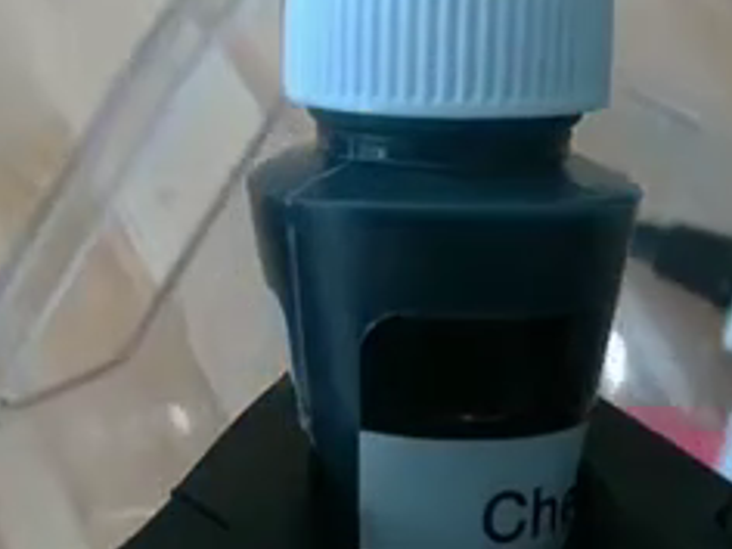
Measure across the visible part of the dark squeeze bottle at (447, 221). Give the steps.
Real span ~ 2.7 cm
Edges: (260, 240), (633, 203)
Apparent span = sqrt((633 - 260)**2 + (240 - 203)**2) = 375 px
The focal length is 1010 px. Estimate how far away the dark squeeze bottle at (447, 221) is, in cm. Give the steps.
Depth = focal length * real span / apparent span = 1010 * 2.7 / 375 = 7.3 cm
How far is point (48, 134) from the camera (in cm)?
25.3
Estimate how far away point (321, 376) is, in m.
0.073
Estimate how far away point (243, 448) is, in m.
0.084
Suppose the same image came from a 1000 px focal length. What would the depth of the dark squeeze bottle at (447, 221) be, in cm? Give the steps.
Depth = focal length * real span / apparent span = 1000 * 2.7 / 375 = 7.2 cm
